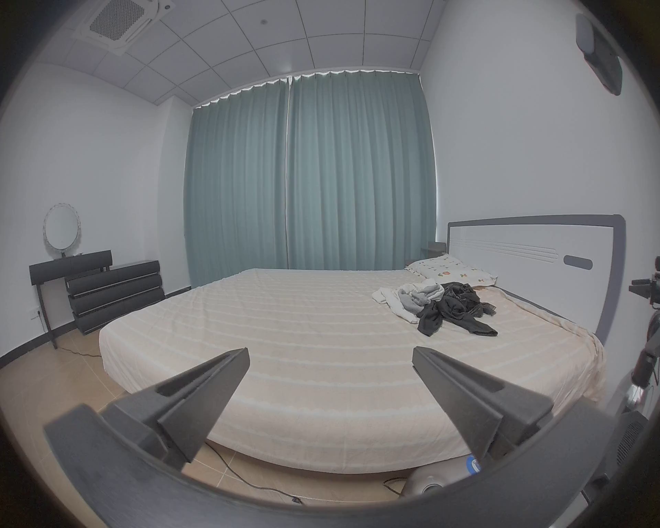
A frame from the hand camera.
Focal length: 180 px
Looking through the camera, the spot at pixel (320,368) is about 42.2 cm away.
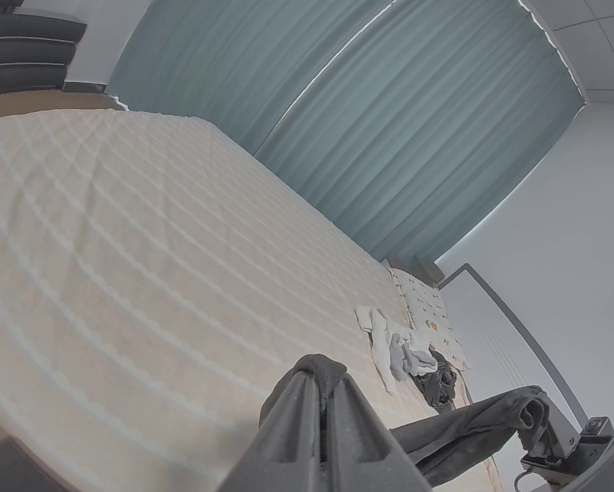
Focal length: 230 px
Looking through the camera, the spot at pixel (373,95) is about 135.7 cm away.
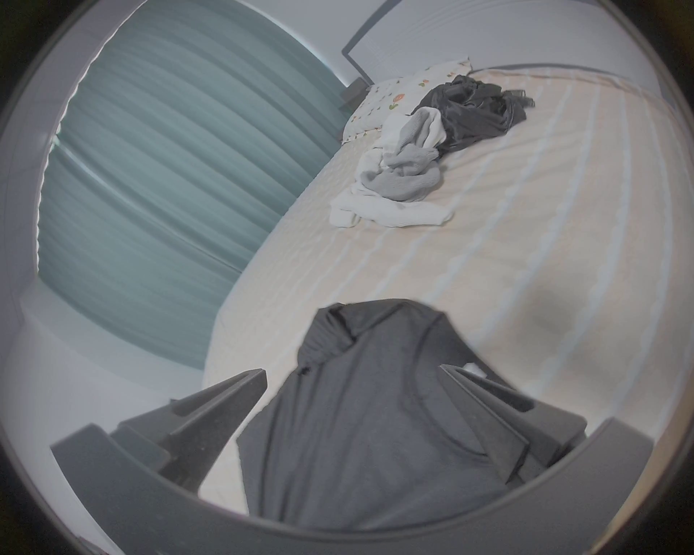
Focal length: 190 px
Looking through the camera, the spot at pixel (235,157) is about 108.1 cm away.
